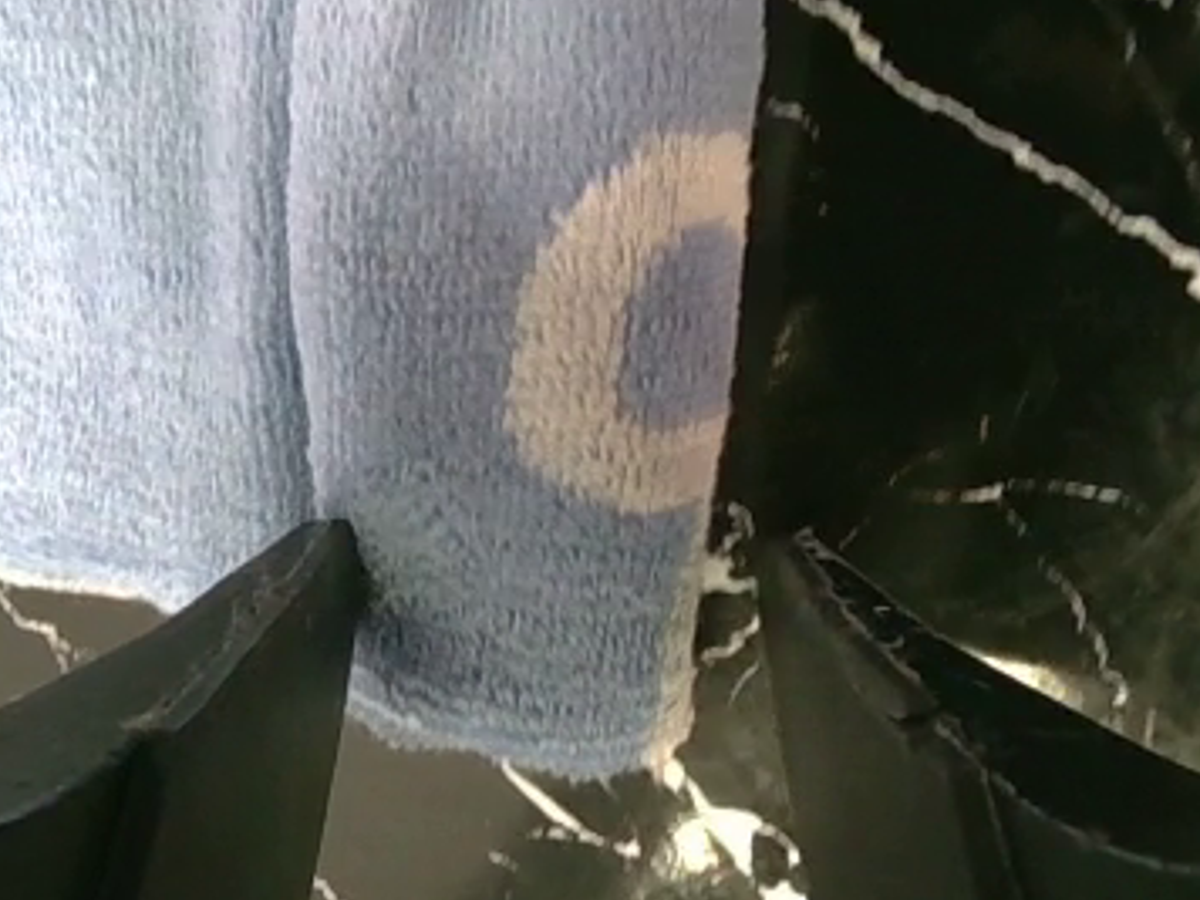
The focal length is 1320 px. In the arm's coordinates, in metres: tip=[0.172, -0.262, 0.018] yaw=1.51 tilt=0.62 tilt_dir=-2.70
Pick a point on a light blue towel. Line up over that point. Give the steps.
Light blue towel: pixel (25, 187)
Where the gripper would land: (557, 573)
Gap right in the picture: about -0.065 m
Gap up in the picture: about 0.040 m
Picture right, in the arm's axes = (cos(yaw), sin(yaw)) = (cos(1.51), sin(1.51)) = (0.061, 0.998)
Picture up, in the arm's axes = (-sin(yaw), cos(yaw)) = (-0.998, 0.061)
Move = gap right * picture right + gap up * picture up = -0.065 * (0.061, 0.998) + 0.040 * (-0.998, 0.061) = (-0.044, -0.062) m
Goal = tip + move = (0.172, -0.262) + (-0.044, -0.062) = (0.128, -0.324) m
Distance to move = sqrt((-0.044)^2 + (-0.062)^2) = 0.076 m
Lined up already (within 0.02 m)? 0.076 >= 0.02, so no
